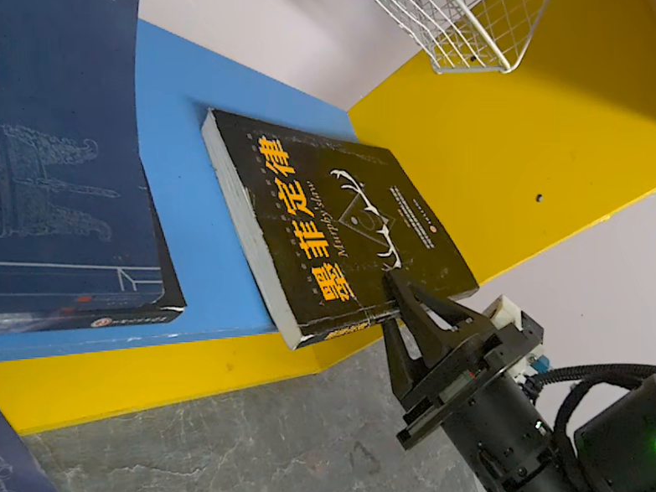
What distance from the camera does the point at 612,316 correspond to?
0.73 meters

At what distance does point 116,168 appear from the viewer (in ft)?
0.80

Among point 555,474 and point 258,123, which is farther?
point 258,123

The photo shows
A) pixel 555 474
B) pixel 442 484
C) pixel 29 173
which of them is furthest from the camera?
pixel 442 484

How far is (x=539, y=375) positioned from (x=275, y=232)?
206 mm

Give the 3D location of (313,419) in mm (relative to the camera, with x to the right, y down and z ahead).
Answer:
(-12, 158, 541)

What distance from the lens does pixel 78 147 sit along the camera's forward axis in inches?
9.06

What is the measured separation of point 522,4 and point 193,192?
0.30 metres

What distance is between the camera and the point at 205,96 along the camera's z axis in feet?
1.28

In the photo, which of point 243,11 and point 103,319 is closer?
point 103,319

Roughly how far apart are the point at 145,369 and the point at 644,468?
1.084 ft

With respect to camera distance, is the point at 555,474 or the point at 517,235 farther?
the point at 517,235

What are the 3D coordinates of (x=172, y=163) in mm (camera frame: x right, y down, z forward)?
(-88, -43, 334)

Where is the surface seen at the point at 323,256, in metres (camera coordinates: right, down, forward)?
(-0.001, 0.007, 0.369)

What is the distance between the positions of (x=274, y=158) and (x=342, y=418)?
295 mm

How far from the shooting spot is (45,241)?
0.681 ft

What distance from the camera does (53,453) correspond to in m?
0.35

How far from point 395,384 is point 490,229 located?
16.4 centimetres

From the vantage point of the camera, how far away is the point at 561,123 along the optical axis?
43.7 centimetres

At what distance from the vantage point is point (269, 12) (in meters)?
0.55

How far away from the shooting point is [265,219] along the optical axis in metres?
0.35

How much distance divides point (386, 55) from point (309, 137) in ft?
0.77

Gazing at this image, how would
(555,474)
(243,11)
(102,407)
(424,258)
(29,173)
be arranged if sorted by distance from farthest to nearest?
(243,11) > (424,258) > (102,407) > (555,474) > (29,173)
